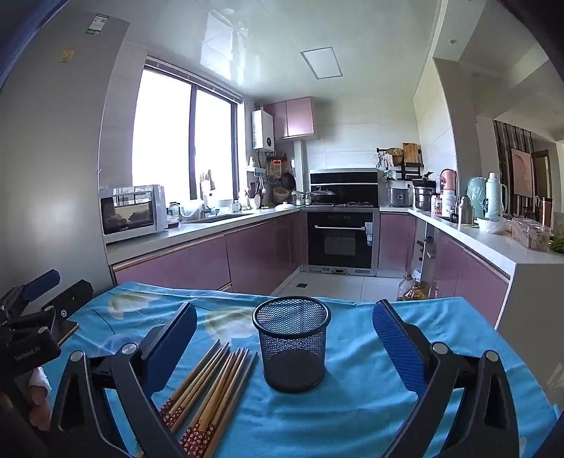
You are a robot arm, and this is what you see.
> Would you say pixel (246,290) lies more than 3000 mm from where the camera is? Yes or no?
no
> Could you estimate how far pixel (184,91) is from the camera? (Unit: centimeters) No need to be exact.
154 cm
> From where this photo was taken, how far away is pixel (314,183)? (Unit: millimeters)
2809 mm
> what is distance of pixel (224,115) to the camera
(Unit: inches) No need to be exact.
87 in
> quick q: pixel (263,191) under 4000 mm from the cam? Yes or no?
yes
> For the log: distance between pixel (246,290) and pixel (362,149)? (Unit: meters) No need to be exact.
2.32 m
